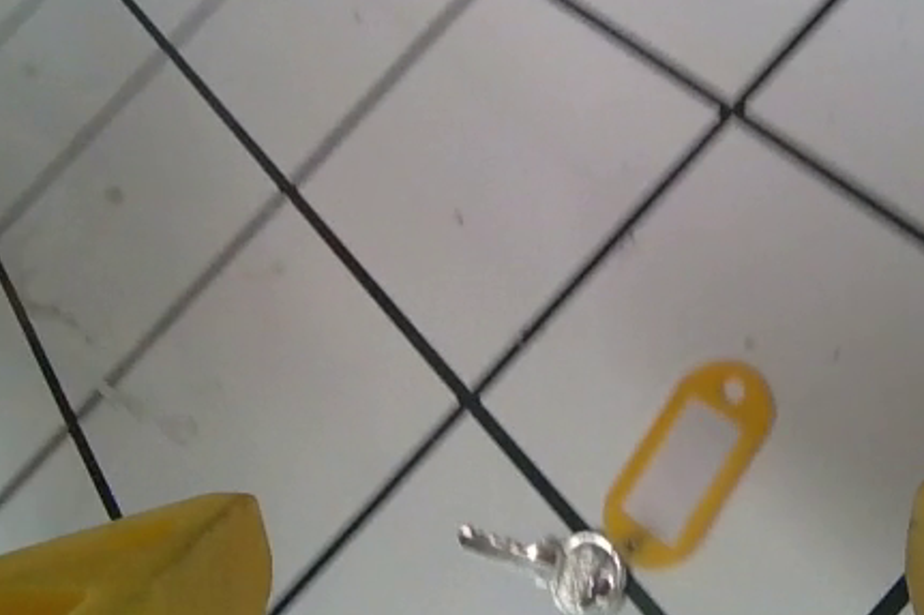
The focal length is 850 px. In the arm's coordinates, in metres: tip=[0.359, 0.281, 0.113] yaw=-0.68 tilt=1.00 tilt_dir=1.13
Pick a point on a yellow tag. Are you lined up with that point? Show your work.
Yellow tag: pixel (689, 466)
Going straight down, the gripper lands at: (746, 595)
Gap right in the picture ≈ -0.010 m
Gap up in the picture ≈ 0.027 m
Picture right, in the arm's axes = (cos(yaw), sin(yaw)) = (cos(-0.68), sin(-0.68)) = (0.778, -0.629)
Picture up, in the arm's axes = (-sin(yaw), cos(yaw)) = (0.629, 0.778)
Move = gap right · picture right + gap up · picture up = -0.010 · (0.778, -0.629) + 0.027 · (0.629, 0.778) = (0.009, 0.027) m
Target = tip + move = (0.359, 0.281) + (0.009, 0.027) = (0.368, 0.308) m
Distance to move = √(0.009² + 0.027²) = 0.028 m
Lined up (within 0.02 m)? 0.028 ≥ 0.02, so no
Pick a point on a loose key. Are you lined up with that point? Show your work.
Loose key: pixel (562, 566)
Going straight down, the gripper lands at: (746, 595)
Gap right in the picture ≈ -0.041 m
Gap up in the picture ≈ 0.008 m
Picture right, in the arm's axes = (cos(yaw), sin(yaw)) = (cos(-0.68), sin(-0.68)) = (0.778, -0.629)
Picture up, in the arm's axes = (-sin(yaw), cos(yaw)) = (0.629, 0.778)
Move = gap right · picture right + gap up · picture up = -0.041 · (0.778, -0.629) + 0.008 · (0.629, 0.778) = (-0.027, 0.032) m
Target = tip + move = (0.359, 0.281) + (-0.027, 0.032) = (0.332, 0.313) m
Distance to move = √((-0.027)² + 0.032²) = 0.042 m
Lined up (within 0.02 m)? 0.042 ≥ 0.02, so no
